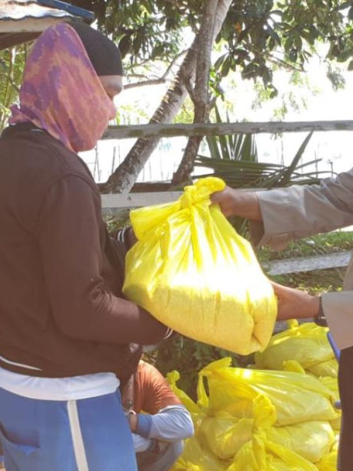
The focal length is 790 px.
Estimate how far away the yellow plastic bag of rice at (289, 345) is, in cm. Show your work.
Edge pixels: (254, 356), (334, 355)
Physical size ≈ 39.7 cm
Size in the image = √((334 − 254)² + (356 − 355)²) = 80 px
Distance = focal length × physical size / size in the image = 790 × 39.7 / 80 = 392.0 cm
